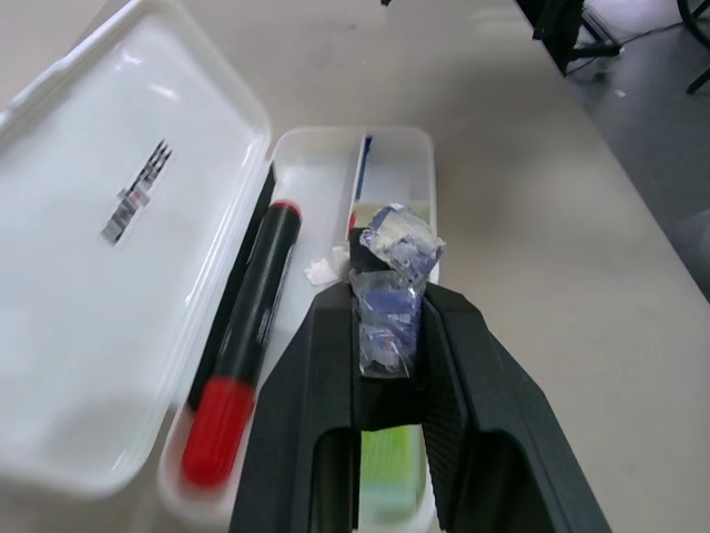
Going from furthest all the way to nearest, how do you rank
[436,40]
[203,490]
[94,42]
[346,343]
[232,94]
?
[436,40], [232,94], [94,42], [203,490], [346,343]

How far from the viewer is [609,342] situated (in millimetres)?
166

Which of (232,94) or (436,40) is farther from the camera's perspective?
(436,40)

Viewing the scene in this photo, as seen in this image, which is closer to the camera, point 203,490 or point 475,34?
point 203,490

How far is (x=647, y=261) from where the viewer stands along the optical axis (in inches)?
7.46

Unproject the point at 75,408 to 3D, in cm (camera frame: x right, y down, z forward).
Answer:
(-8.4, 4.3, 13.1)

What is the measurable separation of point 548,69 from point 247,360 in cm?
28.6

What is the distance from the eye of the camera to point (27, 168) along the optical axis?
14.2 centimetres

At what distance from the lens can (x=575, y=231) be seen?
0.206 m

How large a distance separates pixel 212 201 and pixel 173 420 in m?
0.106

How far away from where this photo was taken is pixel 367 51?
346mm

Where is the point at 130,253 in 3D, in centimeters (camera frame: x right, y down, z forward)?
(-8.4, -0.5, 16.3)

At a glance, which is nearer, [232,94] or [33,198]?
[33,198]

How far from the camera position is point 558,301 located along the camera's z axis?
18.0 centimetres

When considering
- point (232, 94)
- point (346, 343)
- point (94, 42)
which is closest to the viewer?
point (346, 343)

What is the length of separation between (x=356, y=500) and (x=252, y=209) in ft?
0.571

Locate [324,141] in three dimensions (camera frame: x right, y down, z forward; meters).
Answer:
(-0.018, -0.076, 0.262)

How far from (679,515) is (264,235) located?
6.97 inches

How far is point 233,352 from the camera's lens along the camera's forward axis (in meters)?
0.161

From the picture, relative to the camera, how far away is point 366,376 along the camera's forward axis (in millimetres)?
78

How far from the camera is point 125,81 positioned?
0.187 metres

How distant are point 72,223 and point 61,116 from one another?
4.3 cm

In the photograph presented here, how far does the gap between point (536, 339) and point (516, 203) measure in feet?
0.260
